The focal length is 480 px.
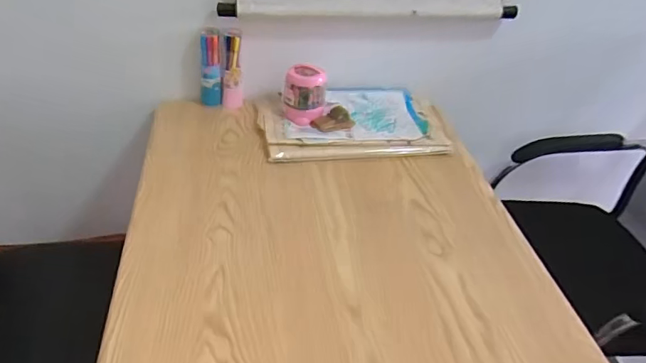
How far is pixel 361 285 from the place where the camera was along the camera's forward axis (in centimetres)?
74.4

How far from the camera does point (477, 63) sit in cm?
119.3

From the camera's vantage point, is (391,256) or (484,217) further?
(484,217)

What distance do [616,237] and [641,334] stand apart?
246mm

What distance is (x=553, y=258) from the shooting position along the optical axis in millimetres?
1491

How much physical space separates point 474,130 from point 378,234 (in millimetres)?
595

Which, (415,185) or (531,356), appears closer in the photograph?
(531,356)

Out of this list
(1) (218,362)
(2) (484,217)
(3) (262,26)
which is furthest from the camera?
(3) (262,26)

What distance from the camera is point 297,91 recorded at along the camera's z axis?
3.346 ft

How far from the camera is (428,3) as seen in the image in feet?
3.40

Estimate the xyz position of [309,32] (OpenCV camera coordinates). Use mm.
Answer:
(-33, -320, 1040)

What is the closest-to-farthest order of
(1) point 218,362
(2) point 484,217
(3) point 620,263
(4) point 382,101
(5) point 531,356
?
(1) point 218,362, (5) point 531,356, (2) point 484,217, (4) point 382,101, (3) point 620,263

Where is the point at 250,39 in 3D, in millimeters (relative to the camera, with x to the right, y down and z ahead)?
(-157, -302, 1015)

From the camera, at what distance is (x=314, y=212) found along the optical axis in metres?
0.85

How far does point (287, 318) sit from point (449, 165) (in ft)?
1.59

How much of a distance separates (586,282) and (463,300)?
2.795ft

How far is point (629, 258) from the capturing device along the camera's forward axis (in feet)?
4.34

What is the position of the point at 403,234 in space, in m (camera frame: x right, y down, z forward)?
(0.135, 0.091, 0.843)

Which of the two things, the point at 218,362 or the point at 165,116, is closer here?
the point at 218,362

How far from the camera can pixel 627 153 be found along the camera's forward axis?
1.32 metres

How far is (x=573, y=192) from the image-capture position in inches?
57.04

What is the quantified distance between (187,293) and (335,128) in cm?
50.1

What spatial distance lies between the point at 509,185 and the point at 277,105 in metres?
0.85
